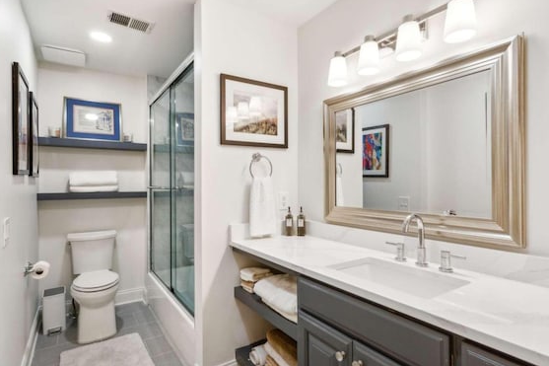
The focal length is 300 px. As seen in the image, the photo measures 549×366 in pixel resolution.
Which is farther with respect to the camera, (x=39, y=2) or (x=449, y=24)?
(x=39, y=2)

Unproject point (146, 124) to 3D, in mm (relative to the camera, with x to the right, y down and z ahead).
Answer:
(-1412, -640, 3287)

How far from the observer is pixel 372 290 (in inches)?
40.2

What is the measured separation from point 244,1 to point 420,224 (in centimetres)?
168

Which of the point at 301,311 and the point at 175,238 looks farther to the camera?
the point at 175,238

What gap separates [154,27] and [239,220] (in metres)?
1.55

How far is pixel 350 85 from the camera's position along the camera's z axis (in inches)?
72.8

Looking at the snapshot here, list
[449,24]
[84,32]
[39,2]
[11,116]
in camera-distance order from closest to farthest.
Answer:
1. [449,24]
2. [11,116]
3. [39,2]
4. [84,32]

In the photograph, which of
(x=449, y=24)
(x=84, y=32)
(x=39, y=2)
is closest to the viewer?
(x=449, y=24)

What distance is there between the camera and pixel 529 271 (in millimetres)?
1103

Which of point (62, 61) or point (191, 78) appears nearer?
point (191, 78)

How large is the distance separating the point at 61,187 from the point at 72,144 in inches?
18.1

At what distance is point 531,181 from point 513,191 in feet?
0.23

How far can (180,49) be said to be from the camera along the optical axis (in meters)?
2.57

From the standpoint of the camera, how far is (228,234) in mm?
1915

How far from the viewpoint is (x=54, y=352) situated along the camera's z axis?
7.42 ft

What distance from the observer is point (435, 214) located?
1.43 meters

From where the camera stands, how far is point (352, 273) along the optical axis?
145 cm

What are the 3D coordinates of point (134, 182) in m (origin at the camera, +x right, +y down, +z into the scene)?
(-1.52, -0.01, 3.24)

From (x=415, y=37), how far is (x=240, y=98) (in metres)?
1.04

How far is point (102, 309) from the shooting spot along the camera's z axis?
246 cm

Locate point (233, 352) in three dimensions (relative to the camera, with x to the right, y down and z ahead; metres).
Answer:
(-0.27, 1.09, 1.92)

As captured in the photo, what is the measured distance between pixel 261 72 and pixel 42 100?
2.26m
